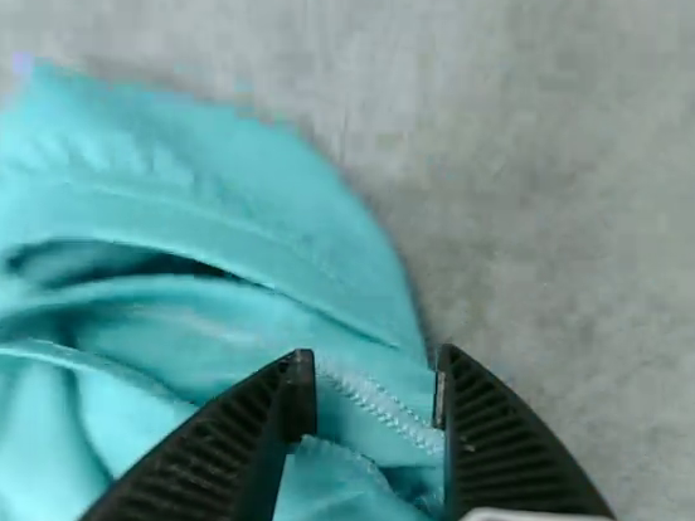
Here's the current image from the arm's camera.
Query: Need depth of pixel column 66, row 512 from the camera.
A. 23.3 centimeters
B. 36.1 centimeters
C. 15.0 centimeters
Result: C
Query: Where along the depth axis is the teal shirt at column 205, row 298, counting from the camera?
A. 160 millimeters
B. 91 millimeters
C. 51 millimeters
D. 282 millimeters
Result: A
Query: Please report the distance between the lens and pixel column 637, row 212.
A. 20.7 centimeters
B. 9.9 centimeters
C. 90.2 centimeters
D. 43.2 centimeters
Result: A
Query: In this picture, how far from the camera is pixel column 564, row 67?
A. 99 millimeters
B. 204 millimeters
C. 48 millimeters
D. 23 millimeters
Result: B
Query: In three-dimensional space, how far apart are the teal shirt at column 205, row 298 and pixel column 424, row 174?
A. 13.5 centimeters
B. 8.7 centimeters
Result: B
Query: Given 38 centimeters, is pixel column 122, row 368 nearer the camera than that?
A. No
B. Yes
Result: B
